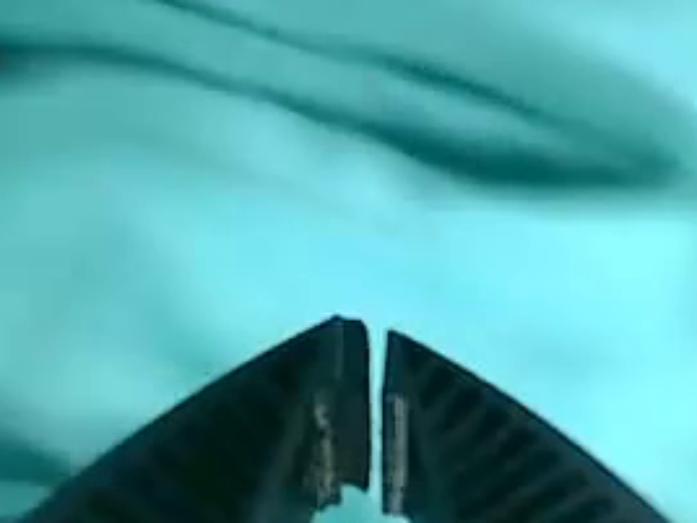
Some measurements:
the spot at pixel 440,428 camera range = 11.7 cm.
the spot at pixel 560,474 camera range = 10.8 cm.
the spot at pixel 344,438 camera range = 13.0 cm.
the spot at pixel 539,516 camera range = 10.2 cm.
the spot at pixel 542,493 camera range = 10.5 cm.
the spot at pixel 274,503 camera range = 10.7 cm.
